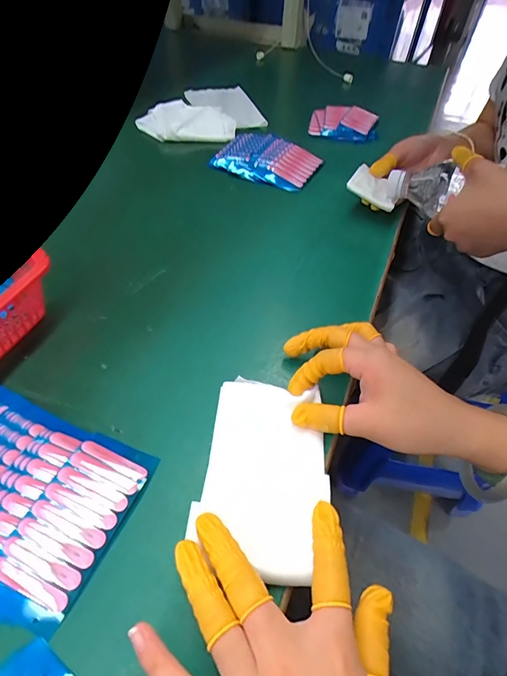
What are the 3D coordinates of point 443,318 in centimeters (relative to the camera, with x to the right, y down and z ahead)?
(29.0, -3.0, 58.6)

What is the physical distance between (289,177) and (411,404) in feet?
1.350

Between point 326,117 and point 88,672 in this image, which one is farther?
point 326,117

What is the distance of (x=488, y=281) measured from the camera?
57.2cm

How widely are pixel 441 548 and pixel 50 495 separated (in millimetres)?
1060

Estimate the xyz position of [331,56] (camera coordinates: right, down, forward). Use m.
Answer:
(0.273, -0.983, 1.346)

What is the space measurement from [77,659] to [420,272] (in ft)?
2.056

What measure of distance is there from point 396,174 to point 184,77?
3.659 ft

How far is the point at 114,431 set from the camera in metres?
0.300

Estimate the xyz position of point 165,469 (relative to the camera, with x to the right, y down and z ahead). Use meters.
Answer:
(-0.064, 0.096, 0.279)

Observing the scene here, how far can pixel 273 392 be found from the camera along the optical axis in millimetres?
313

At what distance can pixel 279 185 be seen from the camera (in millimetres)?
566

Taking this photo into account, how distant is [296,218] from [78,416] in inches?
13.96

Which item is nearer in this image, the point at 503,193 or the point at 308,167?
the point at 503,193

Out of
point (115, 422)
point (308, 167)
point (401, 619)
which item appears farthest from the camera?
point (308, 167)

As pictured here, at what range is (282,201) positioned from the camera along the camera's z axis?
543 millimetres

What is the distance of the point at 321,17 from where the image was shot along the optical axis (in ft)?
4.049

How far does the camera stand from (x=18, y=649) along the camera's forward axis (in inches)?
8.24

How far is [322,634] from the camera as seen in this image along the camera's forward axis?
7.50 inches

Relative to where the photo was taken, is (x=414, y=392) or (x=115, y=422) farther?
(x=115, y=422)

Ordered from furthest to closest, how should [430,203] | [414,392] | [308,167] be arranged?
[308,167]
[430,203]
[414,392]

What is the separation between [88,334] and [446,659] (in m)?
0.440

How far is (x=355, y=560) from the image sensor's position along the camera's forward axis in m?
0.389
